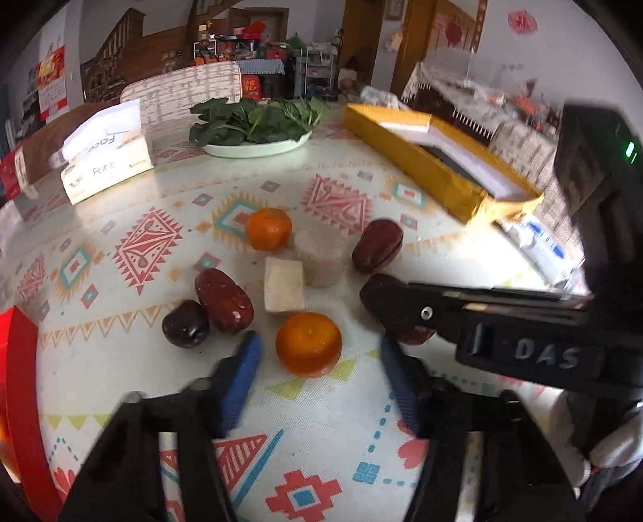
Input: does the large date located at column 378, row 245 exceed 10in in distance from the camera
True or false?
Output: False
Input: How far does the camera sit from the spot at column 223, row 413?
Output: 6.8cm
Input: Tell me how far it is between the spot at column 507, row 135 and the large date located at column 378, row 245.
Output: 64.6cm
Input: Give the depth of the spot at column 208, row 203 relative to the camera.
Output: 21.4cm
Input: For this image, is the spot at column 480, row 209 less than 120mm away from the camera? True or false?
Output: False
